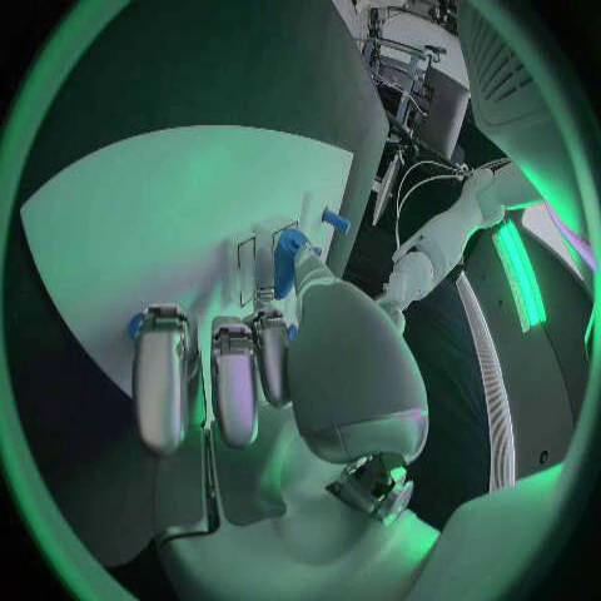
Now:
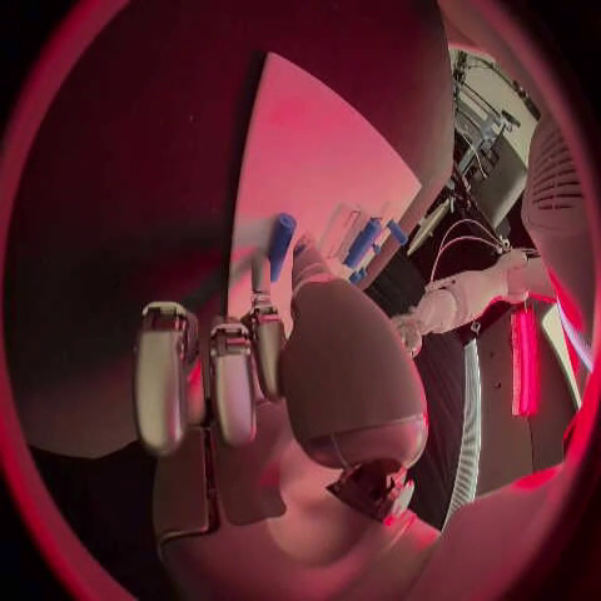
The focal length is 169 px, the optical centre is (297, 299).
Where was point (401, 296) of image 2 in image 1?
[380, 268]
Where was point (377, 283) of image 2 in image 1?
[351, 266]
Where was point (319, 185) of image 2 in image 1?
[168, 255]
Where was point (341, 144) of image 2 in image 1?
[166, 189]
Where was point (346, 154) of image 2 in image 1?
[185, 192]
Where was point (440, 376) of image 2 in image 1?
[440, 324]
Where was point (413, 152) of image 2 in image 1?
[317, 121]
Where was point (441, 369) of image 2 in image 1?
[439, 317]
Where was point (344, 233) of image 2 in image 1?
[248, 273]
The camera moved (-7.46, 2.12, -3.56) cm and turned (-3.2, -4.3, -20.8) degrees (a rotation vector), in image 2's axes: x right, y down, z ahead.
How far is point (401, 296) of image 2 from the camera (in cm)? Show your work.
Match in image 1: (380, 268)
Lens distortion: too large to triangulate
Depth by eye ≈ 173.2 cm
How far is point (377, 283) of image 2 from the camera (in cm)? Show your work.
Match in image 1: (351, 266)
Lens distortion: too large to triangulate
Depth by eye ≈ 162.0 cm
